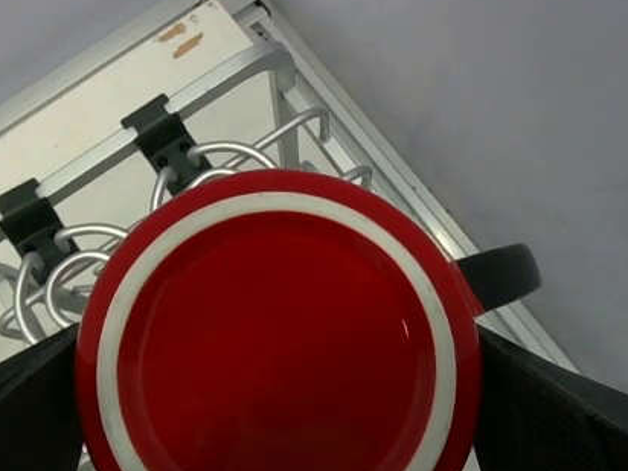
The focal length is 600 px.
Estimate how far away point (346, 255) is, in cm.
12.4
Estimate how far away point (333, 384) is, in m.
0.121
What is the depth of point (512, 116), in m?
0.344
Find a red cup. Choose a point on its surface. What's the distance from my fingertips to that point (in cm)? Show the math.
Where the fingertips would meet: at (271, 315), depth: about 14.9 cm
Red cup: at (281, 371), depth: about 12.1 cm
Ahead = object depth - fingertip depth = 12.1 - 14.9 = -2.8 cm
Right of the fingertips: about 0.2 cm
Down from the fingertips: about 0.8 cm
Straight-line distance = sqrt(ahead^2 + right^2 + down^2) = sqrt((-2.8)^2 + 0.2^2 + 0.8^2) = 2.9 cm
